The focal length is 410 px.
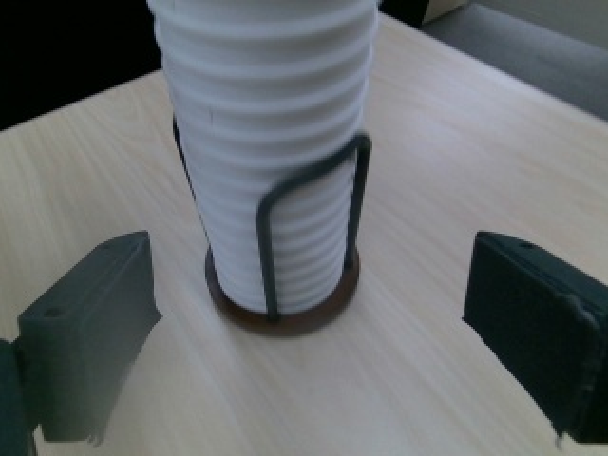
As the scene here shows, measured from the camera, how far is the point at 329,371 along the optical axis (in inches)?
9.94

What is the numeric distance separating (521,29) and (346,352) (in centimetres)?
192.0

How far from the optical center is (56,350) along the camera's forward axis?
61 millimetres

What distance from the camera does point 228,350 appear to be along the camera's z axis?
26.0 cm

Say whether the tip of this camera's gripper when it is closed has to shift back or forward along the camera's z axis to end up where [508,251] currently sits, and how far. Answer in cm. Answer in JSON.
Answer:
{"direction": "back", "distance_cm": 2.6}

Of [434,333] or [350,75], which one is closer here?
[350,75]

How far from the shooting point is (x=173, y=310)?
0.277m

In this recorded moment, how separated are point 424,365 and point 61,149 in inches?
14.54

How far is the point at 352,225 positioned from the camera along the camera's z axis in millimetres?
250

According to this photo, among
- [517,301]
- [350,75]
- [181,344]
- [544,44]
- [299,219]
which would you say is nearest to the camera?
[517,301]

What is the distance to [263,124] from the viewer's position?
0.157m

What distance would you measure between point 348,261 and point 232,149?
0.439 feet

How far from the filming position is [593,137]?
38.5 cm

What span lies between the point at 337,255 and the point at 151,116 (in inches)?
10.70

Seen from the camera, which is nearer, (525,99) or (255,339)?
(255,339)

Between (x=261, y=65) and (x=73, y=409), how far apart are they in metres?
0.117

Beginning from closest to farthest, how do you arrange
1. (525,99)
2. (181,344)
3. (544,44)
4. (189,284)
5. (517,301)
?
1. (517,301)
2. (181,344)
3. (189,284)
4. (525,99)
5. (544,44)

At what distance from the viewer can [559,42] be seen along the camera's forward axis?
165.9 cm

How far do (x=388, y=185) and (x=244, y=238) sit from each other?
178 mm

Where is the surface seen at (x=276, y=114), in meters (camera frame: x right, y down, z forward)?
(-0.011, -0.042, 0.155)

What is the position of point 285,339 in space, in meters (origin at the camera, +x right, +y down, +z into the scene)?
(-0.012, 0.071, 0.265)

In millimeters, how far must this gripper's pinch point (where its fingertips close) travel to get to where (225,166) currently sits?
78

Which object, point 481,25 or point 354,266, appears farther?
point 481,25

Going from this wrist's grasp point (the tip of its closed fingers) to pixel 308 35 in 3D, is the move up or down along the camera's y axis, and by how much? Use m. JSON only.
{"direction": "up", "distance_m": 0.070}

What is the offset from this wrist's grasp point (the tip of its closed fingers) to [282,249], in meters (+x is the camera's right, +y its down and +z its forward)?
(-0.012, 0.005, 0.101)

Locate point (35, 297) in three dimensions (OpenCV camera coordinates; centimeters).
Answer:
(-19.3, 5.0, 28.2)

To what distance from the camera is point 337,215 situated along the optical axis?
0.218 metres
